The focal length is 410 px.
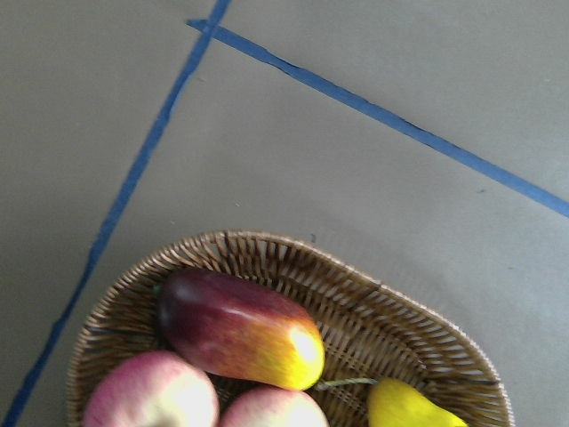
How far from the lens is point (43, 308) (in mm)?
319

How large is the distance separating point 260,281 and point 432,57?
0.214 metres

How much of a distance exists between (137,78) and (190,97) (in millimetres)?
43

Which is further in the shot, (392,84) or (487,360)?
(392,84)

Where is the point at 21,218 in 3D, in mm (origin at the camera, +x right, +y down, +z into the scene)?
(-204, 5, 317)

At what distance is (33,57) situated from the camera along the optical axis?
31.2 cm

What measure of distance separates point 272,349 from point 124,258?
0.140 meters

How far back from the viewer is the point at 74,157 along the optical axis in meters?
0.315

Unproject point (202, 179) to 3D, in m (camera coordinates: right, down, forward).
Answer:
(-0.064, -0.025, 0.316)

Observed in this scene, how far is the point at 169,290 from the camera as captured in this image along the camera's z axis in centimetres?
27.0

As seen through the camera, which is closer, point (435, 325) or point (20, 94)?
point (435, 325)

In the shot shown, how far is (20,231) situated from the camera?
0.317 meters

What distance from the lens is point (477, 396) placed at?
290 mm

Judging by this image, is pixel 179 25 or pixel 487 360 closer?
pixel 487 360

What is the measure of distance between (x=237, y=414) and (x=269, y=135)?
0.642 feet

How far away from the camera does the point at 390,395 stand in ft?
0.944

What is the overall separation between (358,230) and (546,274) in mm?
151

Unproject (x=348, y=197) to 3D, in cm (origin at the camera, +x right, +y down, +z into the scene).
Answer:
(4.9, -1.1, 31.7)

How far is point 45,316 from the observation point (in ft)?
1.048

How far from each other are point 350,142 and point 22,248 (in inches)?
10.48

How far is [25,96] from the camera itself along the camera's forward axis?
313 millimetres
